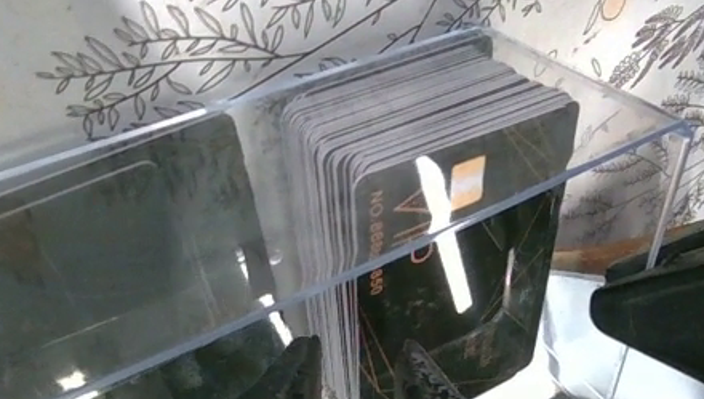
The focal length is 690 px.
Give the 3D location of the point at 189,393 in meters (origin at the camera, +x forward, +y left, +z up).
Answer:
(0.189, 0.045, -0.054)

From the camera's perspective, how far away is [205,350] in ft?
0.603

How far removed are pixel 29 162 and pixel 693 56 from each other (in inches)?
8.09

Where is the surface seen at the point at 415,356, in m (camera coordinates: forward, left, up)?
(0.126, -0.012, -0.029)

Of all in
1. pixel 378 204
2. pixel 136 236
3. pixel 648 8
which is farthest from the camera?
pixel 648 8

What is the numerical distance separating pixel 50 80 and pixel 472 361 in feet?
0.387

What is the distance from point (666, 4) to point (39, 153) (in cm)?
18.0

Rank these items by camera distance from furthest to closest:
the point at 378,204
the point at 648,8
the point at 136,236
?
1. the point at 648,8
2. the point at 136,236
3. the point at 378,204

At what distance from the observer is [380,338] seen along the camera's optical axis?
0.504 ft

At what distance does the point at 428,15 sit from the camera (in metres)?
0.167

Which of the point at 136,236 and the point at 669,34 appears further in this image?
the point at 669,34

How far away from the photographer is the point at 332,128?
14.7 centimetres

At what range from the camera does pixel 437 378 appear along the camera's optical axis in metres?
0.113

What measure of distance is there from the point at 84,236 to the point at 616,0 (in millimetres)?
156

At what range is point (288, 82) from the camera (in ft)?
0.514

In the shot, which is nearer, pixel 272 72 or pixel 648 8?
pixel 272 72

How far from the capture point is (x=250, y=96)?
0.505ft

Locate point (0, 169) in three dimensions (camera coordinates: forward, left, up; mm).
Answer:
(133, 67, 6)

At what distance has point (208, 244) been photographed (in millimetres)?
162

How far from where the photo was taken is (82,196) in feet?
0.473

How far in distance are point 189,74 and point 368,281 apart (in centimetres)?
5.6

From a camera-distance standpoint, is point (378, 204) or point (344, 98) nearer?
point (378, 204)

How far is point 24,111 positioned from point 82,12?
0.021m
